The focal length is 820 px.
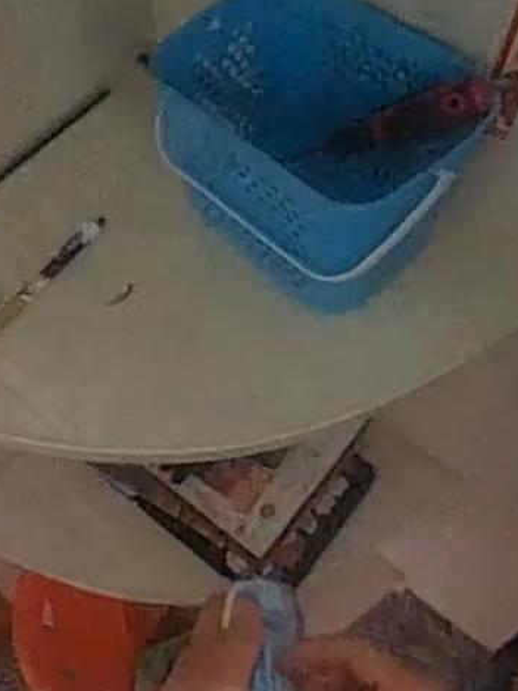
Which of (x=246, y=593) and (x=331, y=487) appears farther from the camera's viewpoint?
(x=331, y=487)

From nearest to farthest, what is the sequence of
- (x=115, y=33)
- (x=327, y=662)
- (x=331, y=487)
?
(x=327, y=662), (x=115, y=33), (x=331, y=487)

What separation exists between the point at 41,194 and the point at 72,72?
110 mm

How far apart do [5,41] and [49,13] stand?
0.048m

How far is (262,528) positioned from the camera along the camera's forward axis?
91.4 centimetres

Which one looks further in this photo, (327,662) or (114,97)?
(114,97)

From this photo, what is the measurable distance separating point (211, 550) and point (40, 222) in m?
0.408

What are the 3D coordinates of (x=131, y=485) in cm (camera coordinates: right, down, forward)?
(-14.8, 15.7, 93.3)

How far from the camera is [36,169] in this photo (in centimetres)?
69.0

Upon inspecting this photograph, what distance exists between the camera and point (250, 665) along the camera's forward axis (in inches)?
15.90

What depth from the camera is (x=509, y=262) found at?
2.164 feet

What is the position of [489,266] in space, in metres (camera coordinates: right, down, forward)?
(0.178, -0.064, 0.667)

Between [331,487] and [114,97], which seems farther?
[331,487]

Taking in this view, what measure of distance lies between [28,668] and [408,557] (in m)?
0.515

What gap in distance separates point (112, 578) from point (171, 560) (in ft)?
0.217

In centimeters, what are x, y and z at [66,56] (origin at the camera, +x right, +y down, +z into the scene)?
(-16.4, -24.5, 66.5)

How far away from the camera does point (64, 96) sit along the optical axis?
681mm

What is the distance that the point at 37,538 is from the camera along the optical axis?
890 millimetres

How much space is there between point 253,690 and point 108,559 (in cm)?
52.3

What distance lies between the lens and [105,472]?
934mm

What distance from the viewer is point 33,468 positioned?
2.972 ft

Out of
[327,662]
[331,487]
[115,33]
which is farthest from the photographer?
[331,487]

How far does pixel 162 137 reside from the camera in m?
0.588
